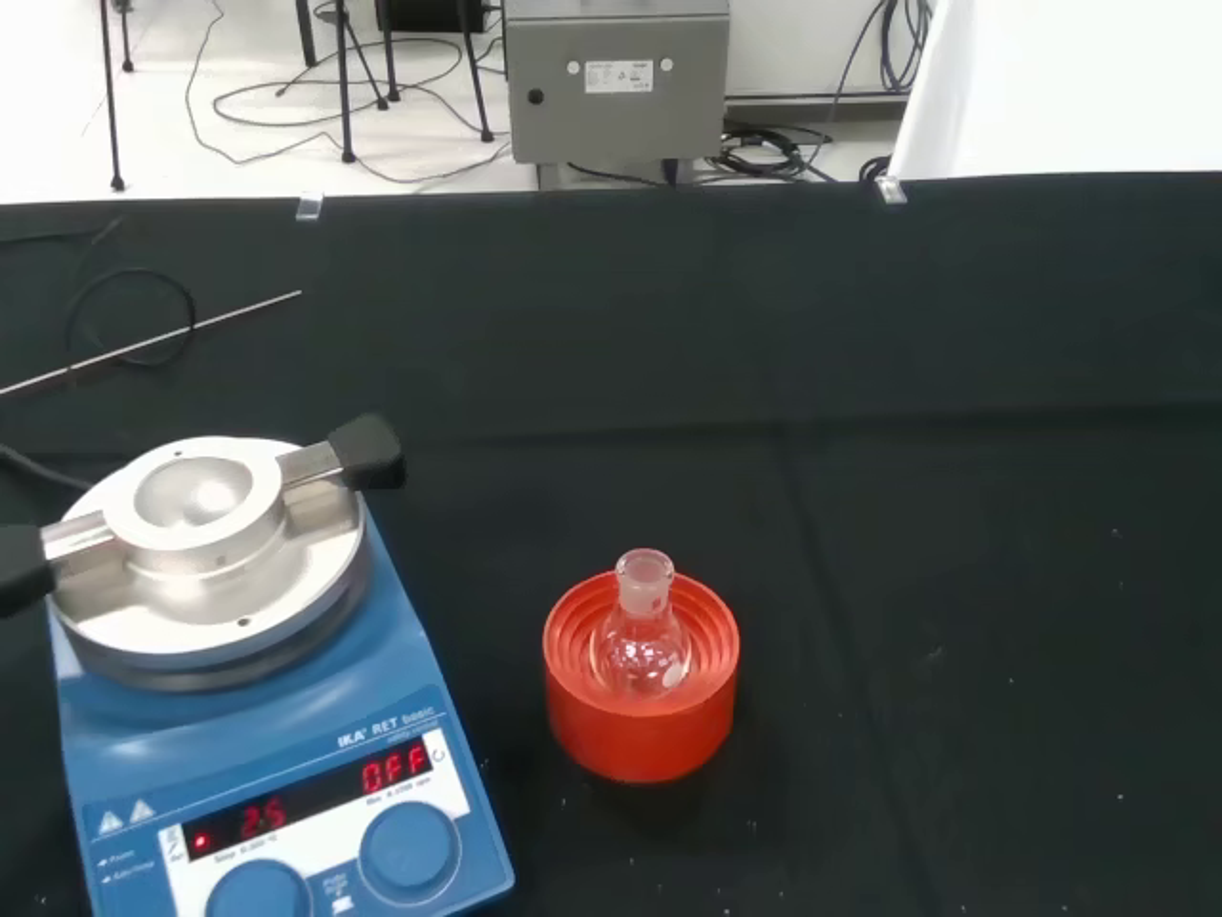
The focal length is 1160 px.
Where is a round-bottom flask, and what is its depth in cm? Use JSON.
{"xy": [638, 631], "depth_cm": 54.4}
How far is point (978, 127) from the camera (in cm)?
162.8
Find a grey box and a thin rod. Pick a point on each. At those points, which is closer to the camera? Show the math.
Grey box: at (615, 81), depth ≈ 233.3 cm
Thin rod: at (153, 341), depth ≈ 82.7 cm
Comparison: 82.7 < 233.3
Closer: thin rod
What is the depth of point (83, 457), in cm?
72.9
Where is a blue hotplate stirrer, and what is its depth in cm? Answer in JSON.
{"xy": [256, 763], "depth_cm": 49.9}
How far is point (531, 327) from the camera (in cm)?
84.9
